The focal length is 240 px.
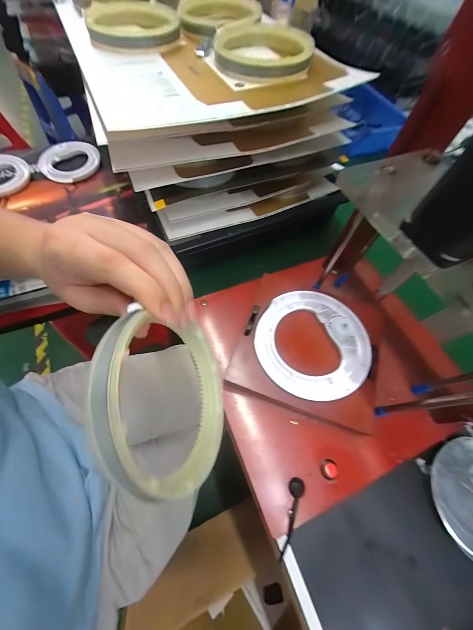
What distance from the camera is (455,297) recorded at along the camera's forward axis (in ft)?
0.483

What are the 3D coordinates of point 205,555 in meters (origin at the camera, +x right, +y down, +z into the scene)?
(-0.078, 0.606, 0.594)

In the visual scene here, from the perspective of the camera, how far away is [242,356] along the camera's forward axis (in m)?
0.276

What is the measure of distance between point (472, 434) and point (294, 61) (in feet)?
1.682

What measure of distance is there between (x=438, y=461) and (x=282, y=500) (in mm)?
209

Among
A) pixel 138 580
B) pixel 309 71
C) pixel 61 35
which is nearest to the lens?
pixel 309 71

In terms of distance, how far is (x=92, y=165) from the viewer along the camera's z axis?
1.832 feet

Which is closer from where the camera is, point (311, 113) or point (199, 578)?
point (311, 113)

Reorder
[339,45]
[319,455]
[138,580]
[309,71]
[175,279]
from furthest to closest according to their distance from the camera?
[339,45] → [138,580] → [309,71] → [319,455] → [175,279]

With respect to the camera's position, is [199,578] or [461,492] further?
[199,578]

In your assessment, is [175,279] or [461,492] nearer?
[175,279]

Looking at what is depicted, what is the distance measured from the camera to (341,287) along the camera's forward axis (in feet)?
1.176

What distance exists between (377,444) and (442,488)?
112 millimetres

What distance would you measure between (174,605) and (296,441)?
60.3 centimetres

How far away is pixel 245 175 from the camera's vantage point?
12.61 inches

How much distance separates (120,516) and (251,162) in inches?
20.98

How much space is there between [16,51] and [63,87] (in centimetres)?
110.8

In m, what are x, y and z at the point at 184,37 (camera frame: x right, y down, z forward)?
(-0.072, -0.384, 0.326)

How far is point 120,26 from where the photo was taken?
33.8cm

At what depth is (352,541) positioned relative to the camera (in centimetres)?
26.1

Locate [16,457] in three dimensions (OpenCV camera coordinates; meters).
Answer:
(-0.273, 0.177, 0.293)

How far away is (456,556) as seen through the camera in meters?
0.255

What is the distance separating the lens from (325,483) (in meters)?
0.245
